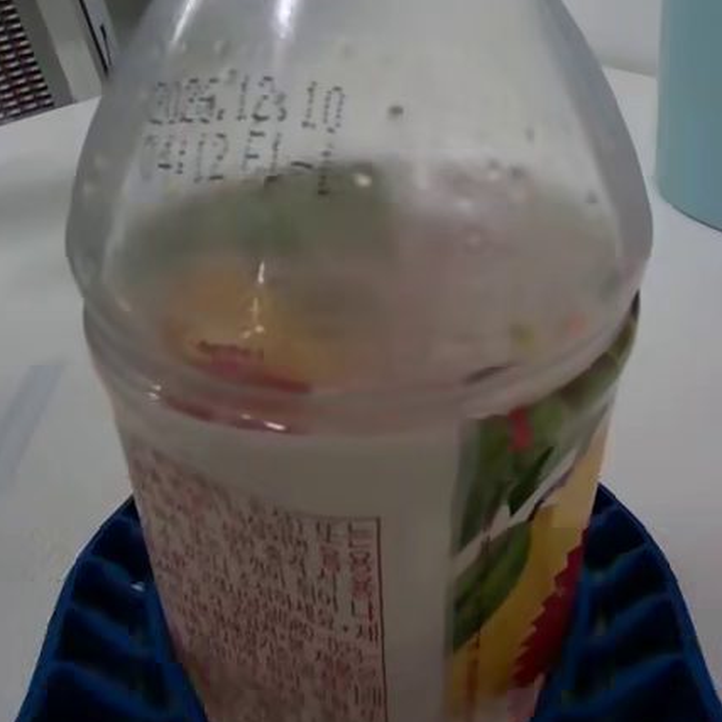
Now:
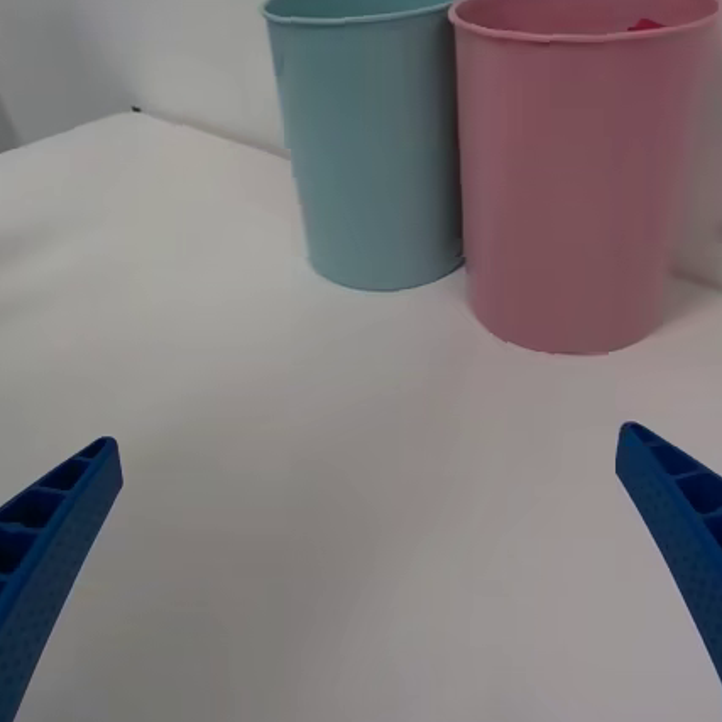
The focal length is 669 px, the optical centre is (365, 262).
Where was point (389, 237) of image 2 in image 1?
out of view
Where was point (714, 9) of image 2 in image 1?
out of view
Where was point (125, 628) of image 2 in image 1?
out of view
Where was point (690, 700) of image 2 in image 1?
out of view
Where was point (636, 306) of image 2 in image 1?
out of view
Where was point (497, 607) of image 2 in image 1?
out of view
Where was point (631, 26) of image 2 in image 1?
out of view
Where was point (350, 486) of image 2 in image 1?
out of view
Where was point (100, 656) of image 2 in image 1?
out of view
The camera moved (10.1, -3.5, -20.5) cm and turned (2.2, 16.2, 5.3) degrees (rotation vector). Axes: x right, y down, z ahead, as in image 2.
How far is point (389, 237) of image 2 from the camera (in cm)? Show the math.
In image 1: out of view, so can't triangulate
Depth by eye ≈ 52.4 cm
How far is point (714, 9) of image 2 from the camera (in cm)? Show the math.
In image 1: out of view, so can't triangulate
Depth by eye ≈ 39.4 cm
